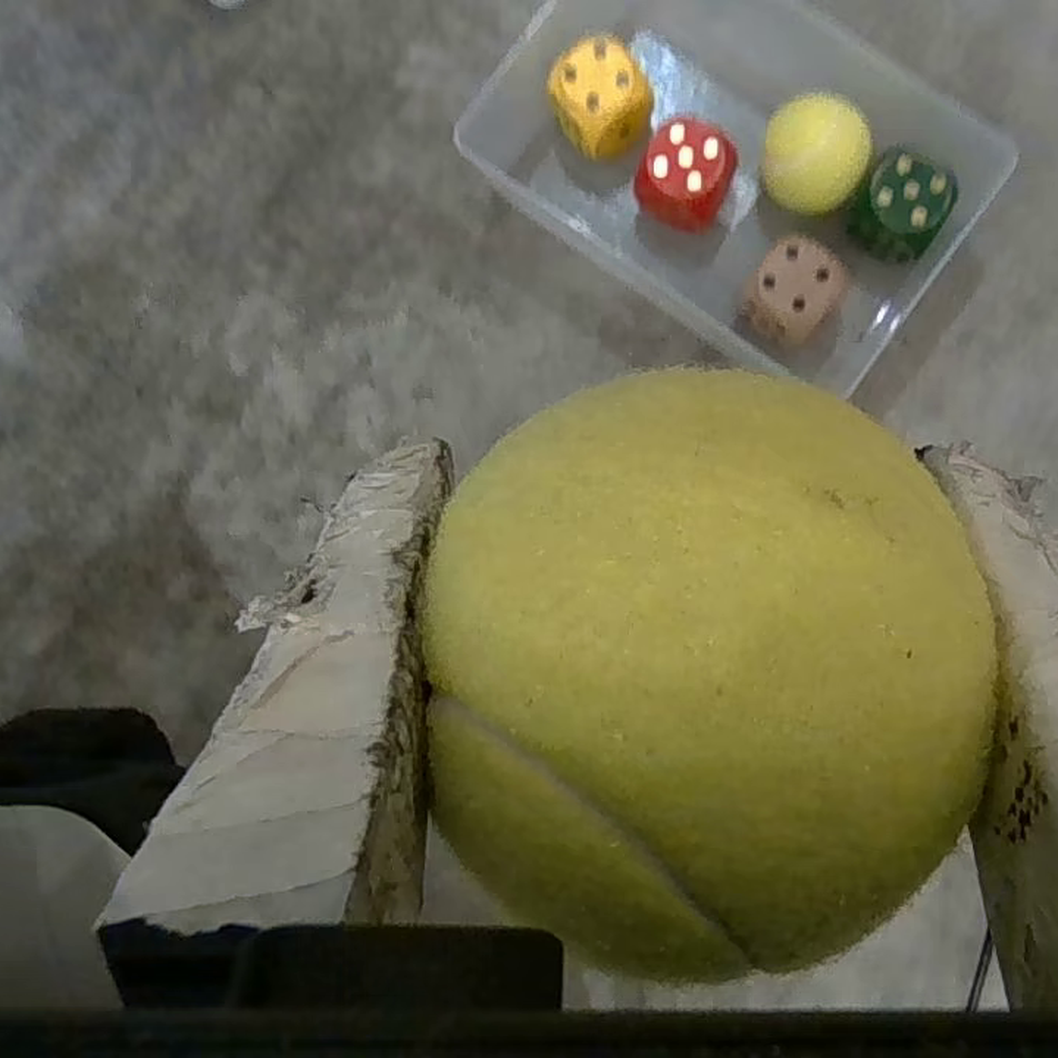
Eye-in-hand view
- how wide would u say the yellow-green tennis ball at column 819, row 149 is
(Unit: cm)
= 5.8
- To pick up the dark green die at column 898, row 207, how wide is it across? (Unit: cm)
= 4.9
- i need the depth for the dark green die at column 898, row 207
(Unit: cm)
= 52.7
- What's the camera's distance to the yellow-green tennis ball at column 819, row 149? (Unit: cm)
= 52.3
